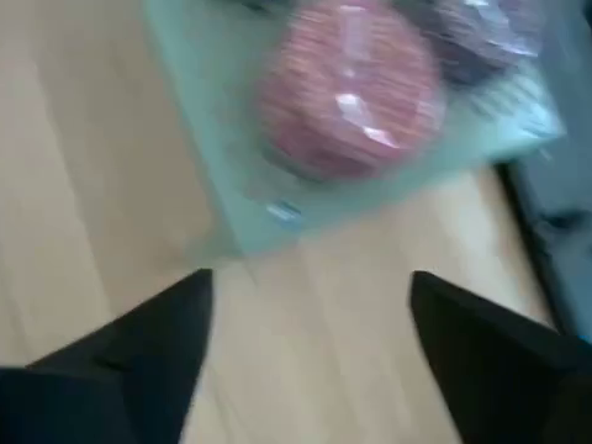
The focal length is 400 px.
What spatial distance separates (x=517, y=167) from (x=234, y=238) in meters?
0.379

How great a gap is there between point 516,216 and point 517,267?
5.2 centimetres

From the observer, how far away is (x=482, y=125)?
0.690ft

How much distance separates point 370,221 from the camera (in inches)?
13.31

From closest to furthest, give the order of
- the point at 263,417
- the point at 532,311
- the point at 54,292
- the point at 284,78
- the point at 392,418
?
the point at 284,78
the point at 54,292
the point at 263,417
the point at 392,418
the point at 532,311

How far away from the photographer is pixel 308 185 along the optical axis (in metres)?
0.153

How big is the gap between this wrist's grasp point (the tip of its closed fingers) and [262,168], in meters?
0.058

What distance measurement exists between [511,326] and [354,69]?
0.092m

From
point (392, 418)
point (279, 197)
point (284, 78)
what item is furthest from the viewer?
point (392, 418)

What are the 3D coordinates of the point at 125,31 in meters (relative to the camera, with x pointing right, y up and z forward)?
(-0.119, 0.133, 0.272)

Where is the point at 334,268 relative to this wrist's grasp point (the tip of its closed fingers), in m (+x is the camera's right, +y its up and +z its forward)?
(0.024, -0.018, 0.205)

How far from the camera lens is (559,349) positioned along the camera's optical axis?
66 mm

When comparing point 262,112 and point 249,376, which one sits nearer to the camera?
point 262,112

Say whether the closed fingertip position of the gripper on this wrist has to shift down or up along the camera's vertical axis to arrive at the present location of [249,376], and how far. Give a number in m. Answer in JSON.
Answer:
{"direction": "down", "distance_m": 0.087}

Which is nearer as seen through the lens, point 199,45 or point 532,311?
point 199,45

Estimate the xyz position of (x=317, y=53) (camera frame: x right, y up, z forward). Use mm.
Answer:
(7, 54, 129)

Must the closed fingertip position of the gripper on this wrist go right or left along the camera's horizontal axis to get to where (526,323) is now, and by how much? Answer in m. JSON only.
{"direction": "right", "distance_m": 0.037}

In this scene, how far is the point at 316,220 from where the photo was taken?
0.156 m

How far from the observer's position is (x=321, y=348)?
11.70 inches

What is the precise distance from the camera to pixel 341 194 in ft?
0.528

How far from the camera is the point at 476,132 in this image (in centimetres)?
20.8

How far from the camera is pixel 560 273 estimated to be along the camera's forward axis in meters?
0.427

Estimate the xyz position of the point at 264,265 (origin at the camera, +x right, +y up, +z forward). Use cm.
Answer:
(-2.3, -3.1, 28.8)

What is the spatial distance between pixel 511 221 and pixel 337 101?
0.354 meters

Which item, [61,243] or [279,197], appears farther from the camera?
[61,243]

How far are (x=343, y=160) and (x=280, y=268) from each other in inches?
6.73

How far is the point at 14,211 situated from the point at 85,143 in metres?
0.058
